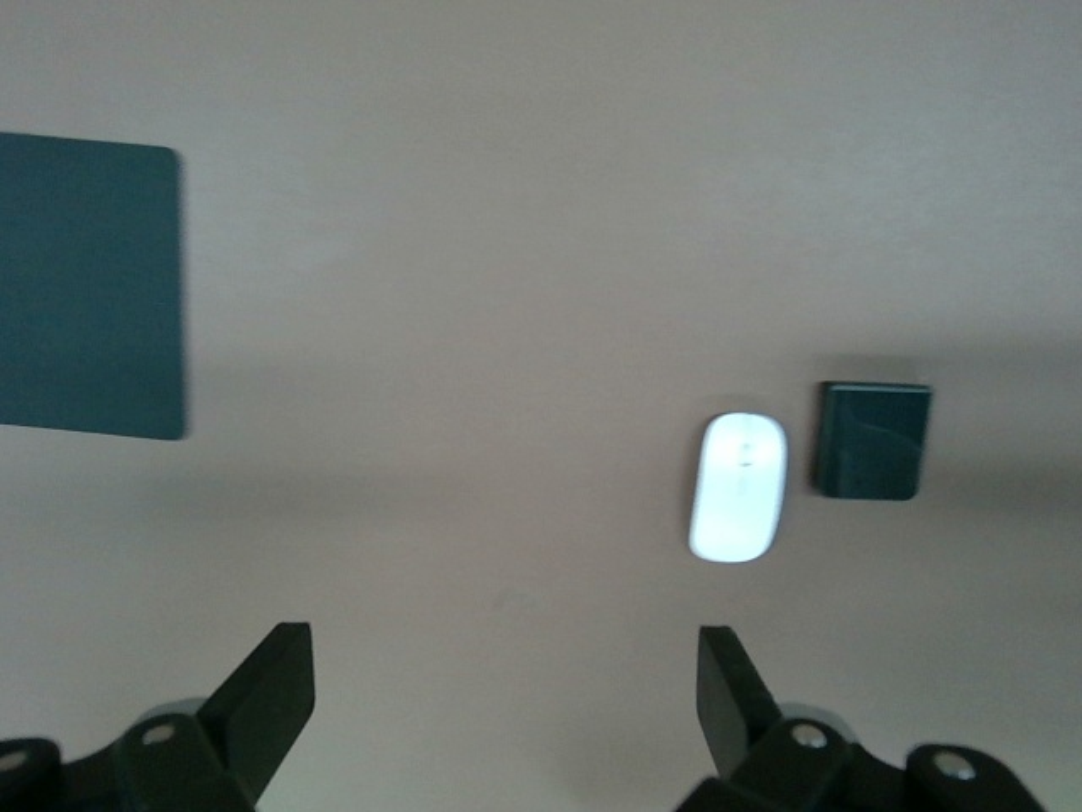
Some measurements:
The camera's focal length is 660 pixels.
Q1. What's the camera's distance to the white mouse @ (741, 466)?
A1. 46.1 cm.

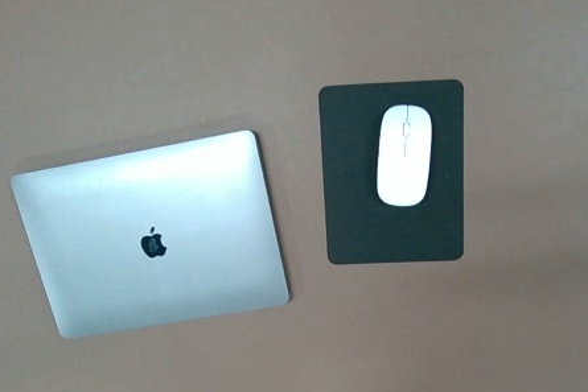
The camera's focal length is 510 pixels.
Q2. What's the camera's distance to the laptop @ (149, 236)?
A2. 62.3 cm.

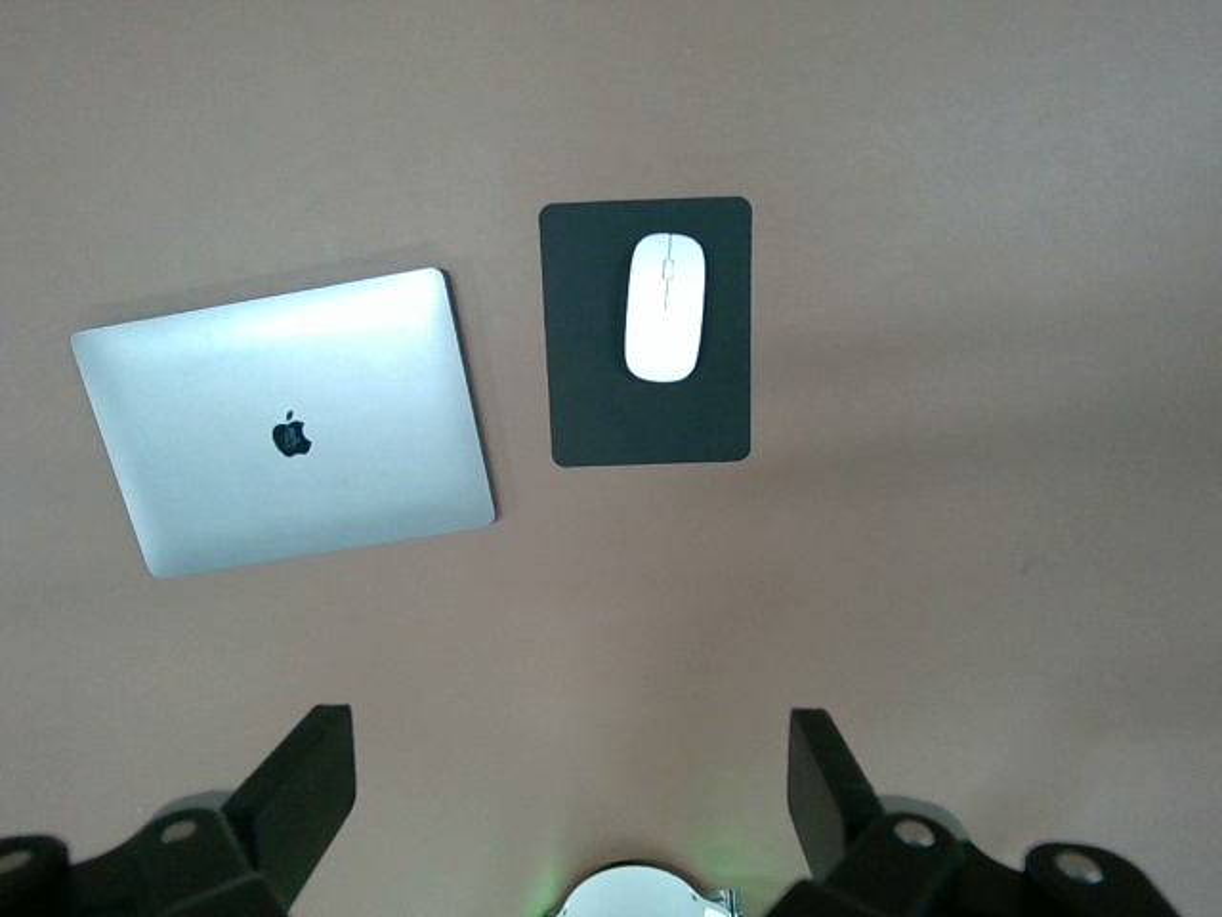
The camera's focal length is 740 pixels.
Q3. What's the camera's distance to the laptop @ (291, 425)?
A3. 60.1 cm.

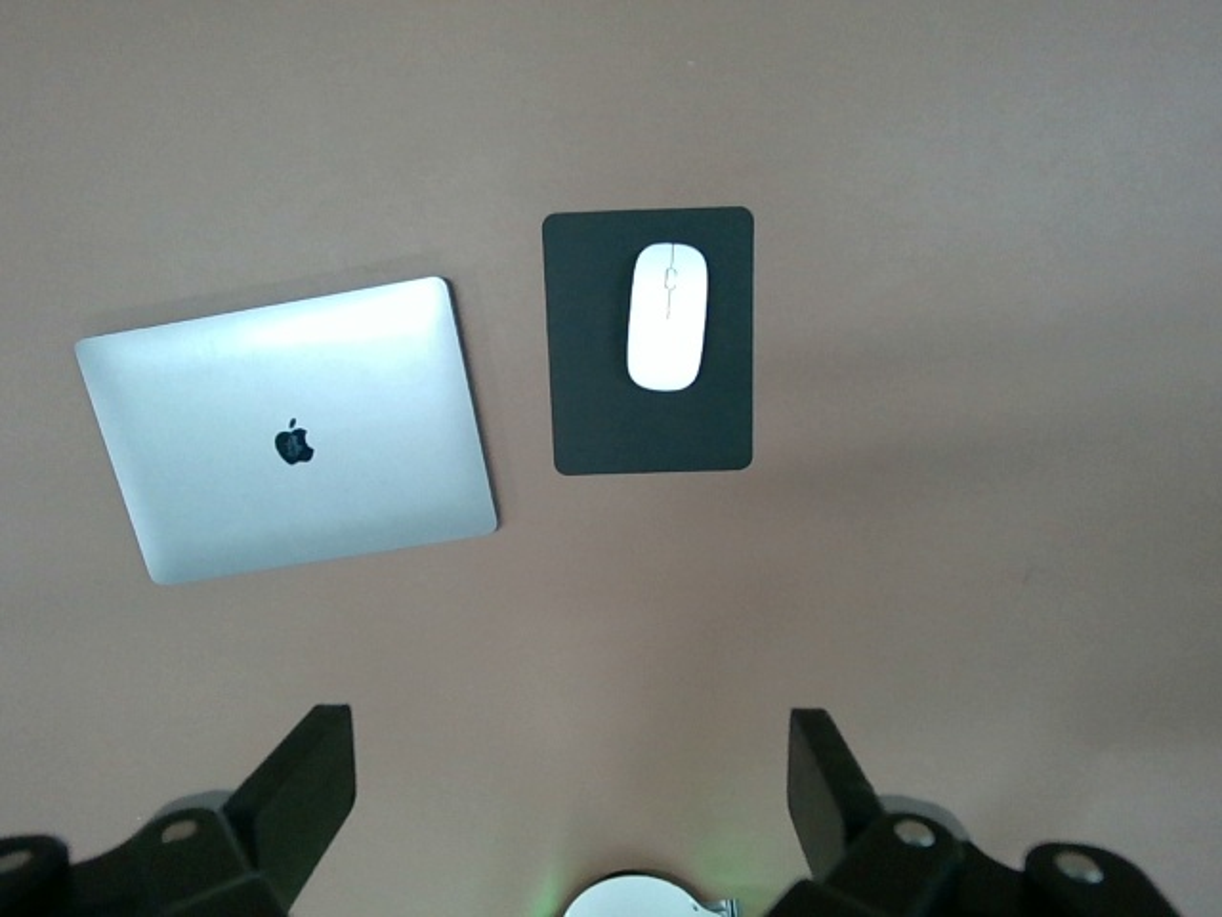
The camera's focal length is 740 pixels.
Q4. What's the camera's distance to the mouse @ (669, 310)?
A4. 56.7 cm.

